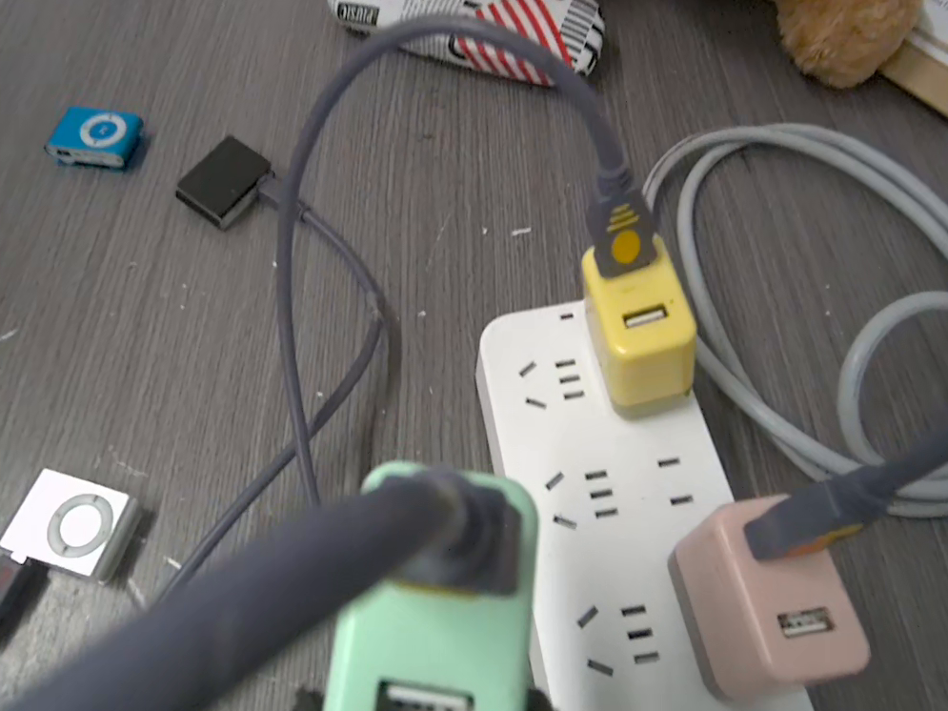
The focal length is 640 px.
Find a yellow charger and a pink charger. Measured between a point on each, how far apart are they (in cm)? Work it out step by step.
Yellow charger: pixel (639, 316), depth ≈ 20.6 cm
Pink charger: pixel (773, 619), depth ≈ 16.0 cm
Gap across the image ≈ 7.5 cm
Depth gap = 20.6 - 16.0 = 4.6 cm
Total distance = sqrt(gap across the image^2 + depth gap^2) = sqrt(7.5^2 + 4.6^2) = 8.8 cm
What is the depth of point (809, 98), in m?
0.363
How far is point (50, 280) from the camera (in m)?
0.293
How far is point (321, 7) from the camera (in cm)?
40.0
